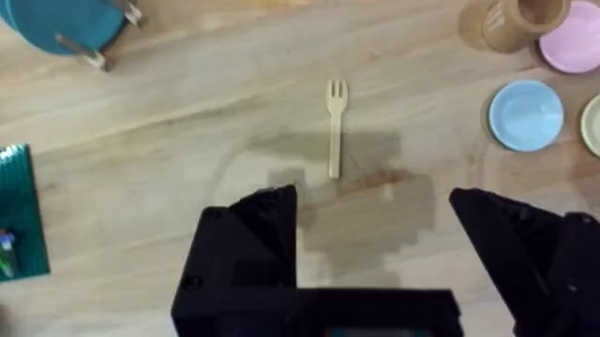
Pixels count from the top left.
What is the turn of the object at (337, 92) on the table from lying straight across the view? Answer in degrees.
90 degrees

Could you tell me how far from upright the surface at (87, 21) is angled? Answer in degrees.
11 degrees

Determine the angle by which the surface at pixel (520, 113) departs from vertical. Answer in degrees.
90 degrees

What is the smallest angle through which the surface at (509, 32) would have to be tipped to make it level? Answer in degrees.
89 degrees

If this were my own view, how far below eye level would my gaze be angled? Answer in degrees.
88 degrees

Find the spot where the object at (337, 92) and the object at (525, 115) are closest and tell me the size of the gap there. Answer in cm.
15.8 centimeters

